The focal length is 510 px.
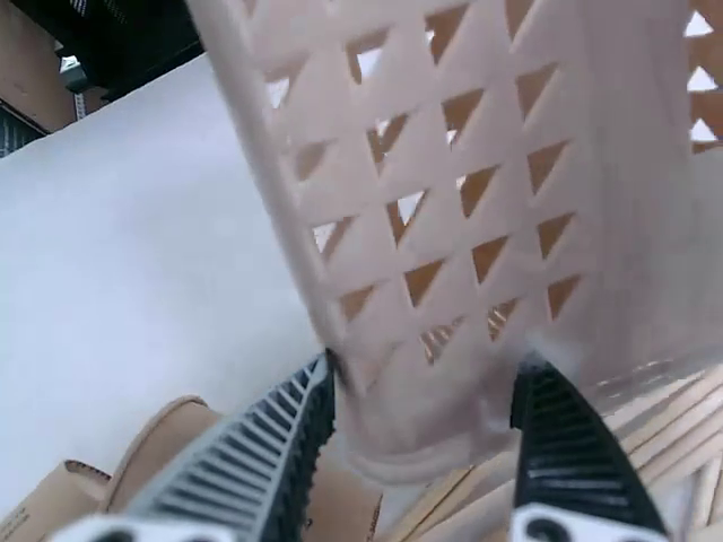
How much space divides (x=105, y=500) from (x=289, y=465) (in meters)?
0.11

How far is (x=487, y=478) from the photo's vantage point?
0.21 metres

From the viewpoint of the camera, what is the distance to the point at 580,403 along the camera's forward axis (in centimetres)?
10.3

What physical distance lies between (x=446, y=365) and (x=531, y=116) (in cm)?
5.7

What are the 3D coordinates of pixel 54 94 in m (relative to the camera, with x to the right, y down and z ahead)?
(-0.641, -0.374, 1.070)

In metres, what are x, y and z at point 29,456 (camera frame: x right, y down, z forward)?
(-0.173, 0.096, 0.266)

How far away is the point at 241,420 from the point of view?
0.327 ft

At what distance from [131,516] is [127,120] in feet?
1.13

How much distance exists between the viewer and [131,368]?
274mm

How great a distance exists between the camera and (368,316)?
0.376ft

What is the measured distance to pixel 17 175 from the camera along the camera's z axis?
0.36 m

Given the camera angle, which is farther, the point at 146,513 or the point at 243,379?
the point at 243,379

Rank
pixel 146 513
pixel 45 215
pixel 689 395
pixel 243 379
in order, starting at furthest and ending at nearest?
pixel 45 215 → pixel 243 379 → pixel 689 395 → pixel 146 513

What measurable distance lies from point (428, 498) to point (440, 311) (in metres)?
0.13

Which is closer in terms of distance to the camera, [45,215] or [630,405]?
[630,405]

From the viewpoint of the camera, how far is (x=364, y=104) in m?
0.10

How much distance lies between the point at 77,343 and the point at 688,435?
30.1 cm

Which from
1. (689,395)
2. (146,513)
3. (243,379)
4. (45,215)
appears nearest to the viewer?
(146,513)

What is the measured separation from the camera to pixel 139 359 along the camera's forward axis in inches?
10.85

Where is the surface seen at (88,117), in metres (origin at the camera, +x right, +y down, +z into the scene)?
(-0.197, -0.112, 0.370)

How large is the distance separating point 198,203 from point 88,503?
176 mm

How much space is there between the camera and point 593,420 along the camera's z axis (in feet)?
0.32

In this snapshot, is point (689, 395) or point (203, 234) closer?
point (689, 395)
